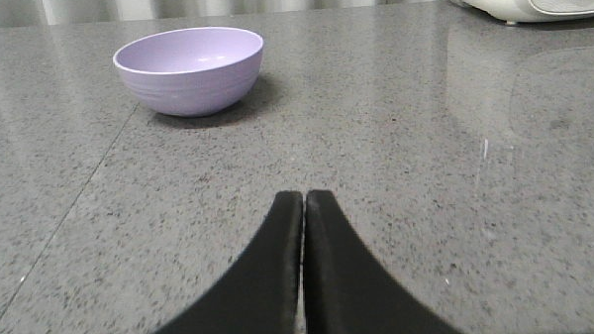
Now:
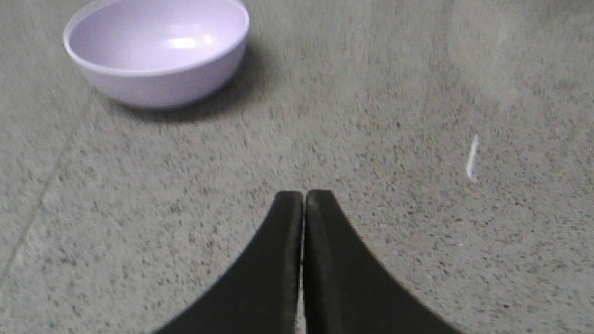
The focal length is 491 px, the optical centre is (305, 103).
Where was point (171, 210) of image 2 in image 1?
[200, 180]
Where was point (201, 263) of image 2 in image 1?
[226, 212]
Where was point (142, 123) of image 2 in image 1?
[173, 128]
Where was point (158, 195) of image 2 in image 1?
[189, 172]
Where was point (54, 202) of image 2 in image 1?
[100, 179]
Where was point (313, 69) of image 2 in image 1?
[319, 89]
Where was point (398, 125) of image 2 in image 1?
[394, 120]
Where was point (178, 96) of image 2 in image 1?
[205, 101]
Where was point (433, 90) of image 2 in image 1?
[423, 97]
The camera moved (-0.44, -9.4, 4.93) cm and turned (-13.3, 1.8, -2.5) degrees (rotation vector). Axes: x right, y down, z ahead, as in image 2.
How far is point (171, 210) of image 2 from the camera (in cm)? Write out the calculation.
In image 1: (200, 180)
Lens distortion: small
With the camera's turn undone = (200, 180) rotated by (13.3, -1.8, 2.5) degrees = (184, 61)
Shift in y = 61 - 210 = -149 px
Pixels from centre = 61 - 103 = -42 px
Depth = (focal length * move down - pixels from centre * move ahead) / shift = (491 * (-9.4) - (-42) * 4.93) / (-149) = (-4615.4 - (-207.06)) / (-149) = -4408.34 / (-149) = 29.6 cm
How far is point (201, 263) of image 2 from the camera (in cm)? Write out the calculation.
In image 1: (226, 212)
Lens distortion: small
With the camera's turn undone = (226, 212) rotated by (13.3, -1.8, 2.5) degrees = (210, 93)
Shift in y = 93 - 263 = -170 px
Pixels from centre = 93 - 103 = -10 px
Depth = (focal length * move down - pixels from centre * move ahead) / shift = (491 * (-9.4) - (-10) * 4.93) / (-170) = (-4615.4 - (-49.3)) / (-170) = -4566.1 / (-170) = 26.9 cm
